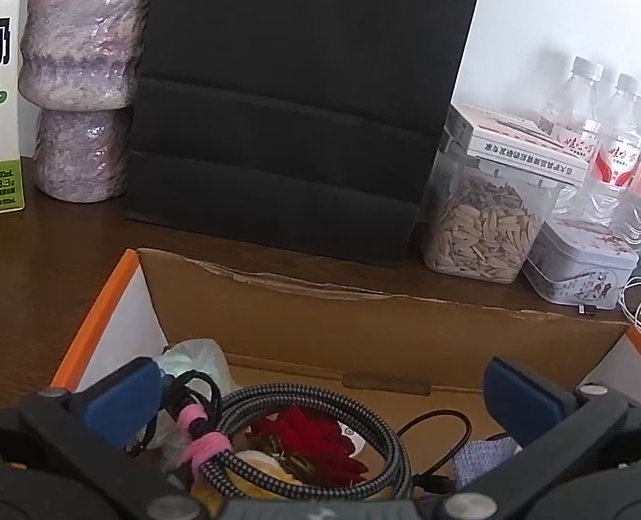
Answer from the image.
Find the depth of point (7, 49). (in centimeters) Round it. 32 cm
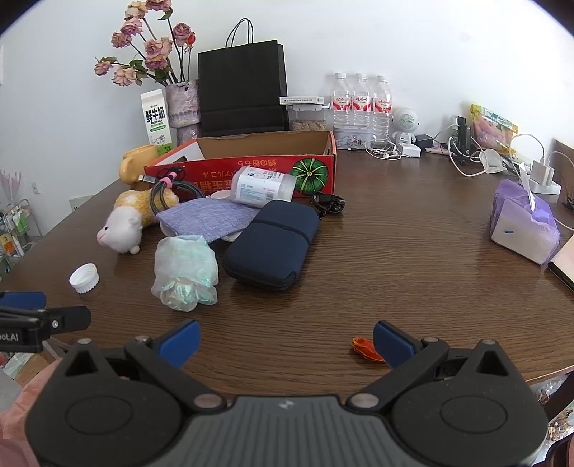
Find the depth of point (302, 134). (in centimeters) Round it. 55 cm
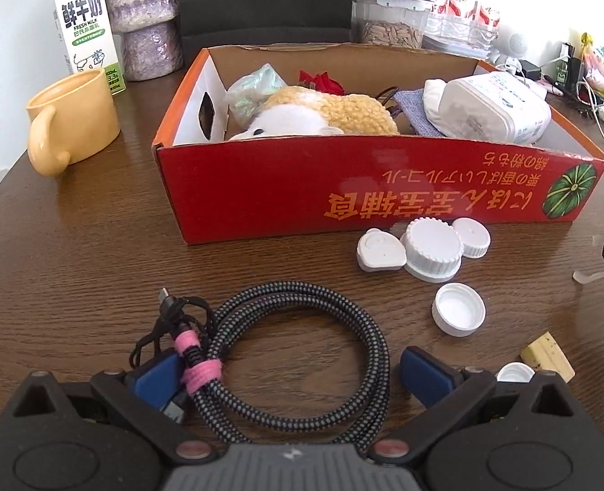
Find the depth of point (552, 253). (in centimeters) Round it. 20 cm
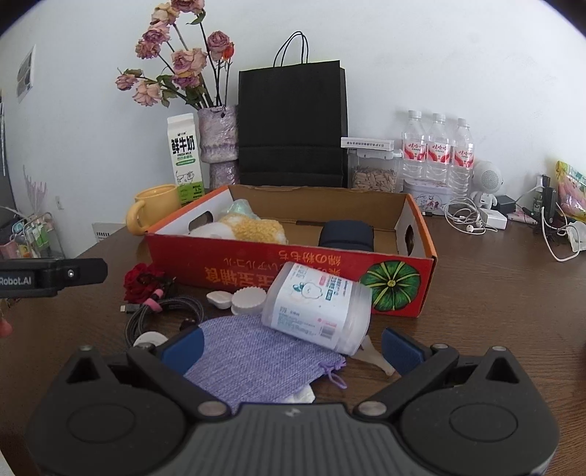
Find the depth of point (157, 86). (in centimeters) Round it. 49 cm
